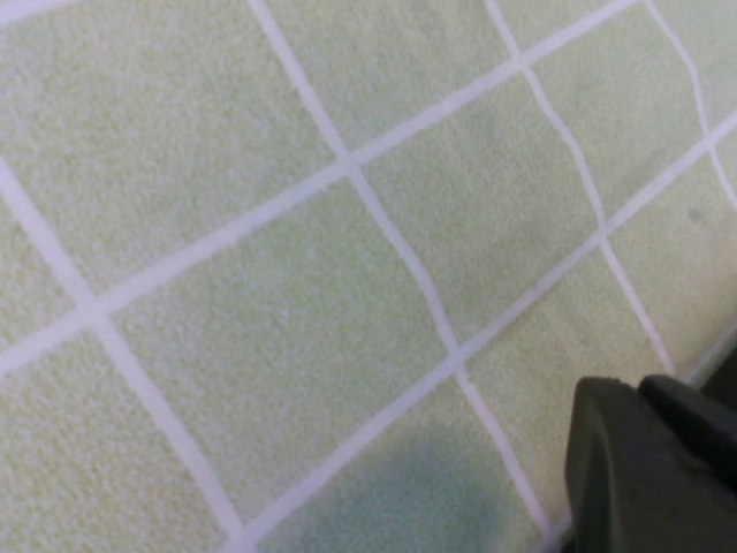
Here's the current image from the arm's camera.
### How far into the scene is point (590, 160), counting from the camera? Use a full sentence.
In this image, the depth of point (590, 160) is roughly 5.8 inches.

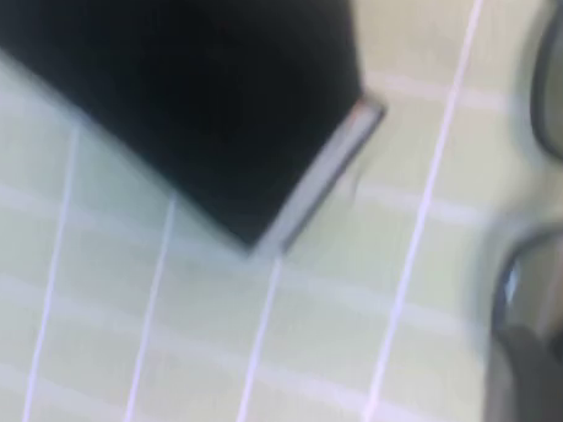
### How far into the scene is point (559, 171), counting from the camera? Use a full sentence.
In this image, the depth of point (559, 171) is roughly 9.8 inches.

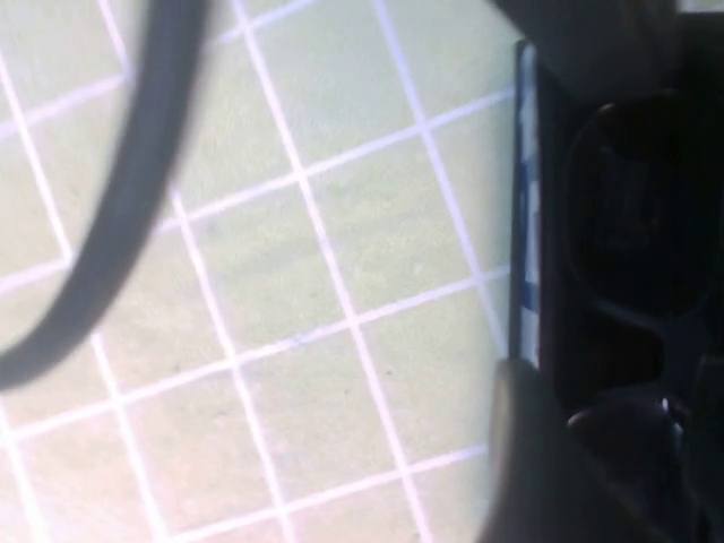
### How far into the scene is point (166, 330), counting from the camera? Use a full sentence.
In this image, the depth of point (166, 330) is roughly 8.5 inches.

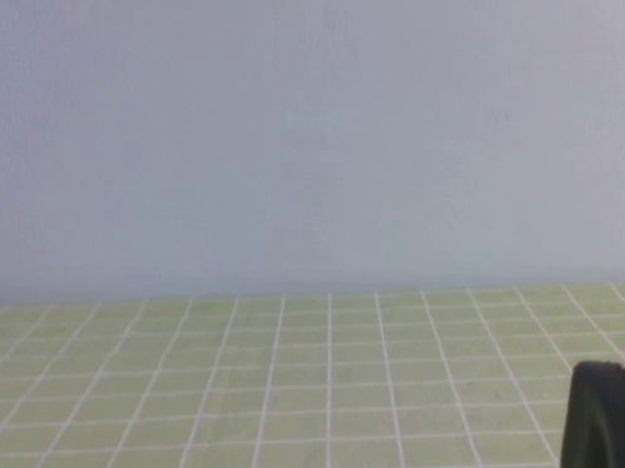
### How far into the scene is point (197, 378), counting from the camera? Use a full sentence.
In this image, the depth of point (197, 378) is roughly 25.3 inches.

